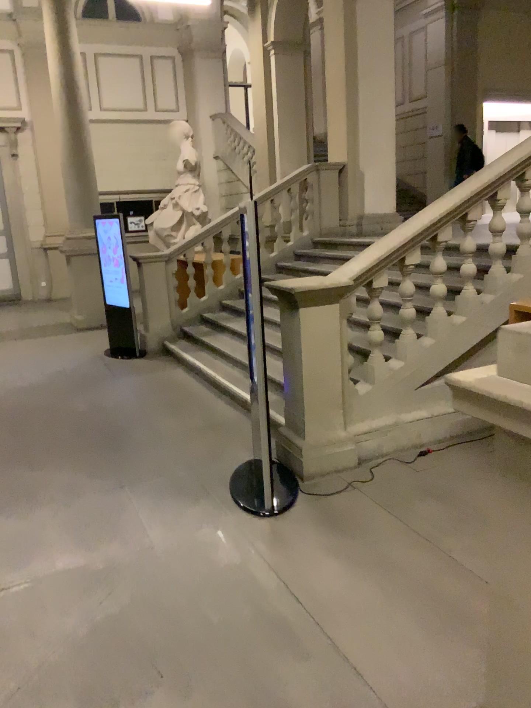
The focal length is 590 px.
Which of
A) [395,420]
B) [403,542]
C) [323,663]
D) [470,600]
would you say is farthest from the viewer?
[395,420]

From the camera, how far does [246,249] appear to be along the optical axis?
386 centimetres

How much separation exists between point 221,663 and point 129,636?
1.44 feet

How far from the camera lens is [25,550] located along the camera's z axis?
3219 mm

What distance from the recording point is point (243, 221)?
379 centimetres

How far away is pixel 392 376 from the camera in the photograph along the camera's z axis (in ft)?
13.9

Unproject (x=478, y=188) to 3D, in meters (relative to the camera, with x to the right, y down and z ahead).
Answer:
(1.55, -1.15, 4.27)

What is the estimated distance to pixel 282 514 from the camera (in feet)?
11.4

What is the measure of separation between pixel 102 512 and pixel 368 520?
1.60 meters

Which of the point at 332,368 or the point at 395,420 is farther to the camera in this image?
the point at 395,420

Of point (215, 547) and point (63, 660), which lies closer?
point (63, 660)

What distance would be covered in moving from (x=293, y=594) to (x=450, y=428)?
6.79 ft

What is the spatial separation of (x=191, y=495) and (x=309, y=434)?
87 cm

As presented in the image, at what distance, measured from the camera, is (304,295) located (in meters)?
3.79

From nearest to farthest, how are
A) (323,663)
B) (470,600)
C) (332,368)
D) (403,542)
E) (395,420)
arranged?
(323,663) → (470,600) → (403,542) → (332,368) → (395,420)

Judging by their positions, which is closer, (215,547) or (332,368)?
(215,547)

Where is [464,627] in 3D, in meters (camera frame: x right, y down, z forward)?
(0.84, 1.18, 2.46)

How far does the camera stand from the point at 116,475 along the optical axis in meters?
4.09

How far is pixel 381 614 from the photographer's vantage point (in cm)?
258

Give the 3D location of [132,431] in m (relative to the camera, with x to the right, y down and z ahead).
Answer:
(-1.09, 0.71, 4.89)

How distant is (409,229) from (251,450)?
194cm

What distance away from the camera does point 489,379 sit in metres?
1.48

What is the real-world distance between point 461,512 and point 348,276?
5.20ft
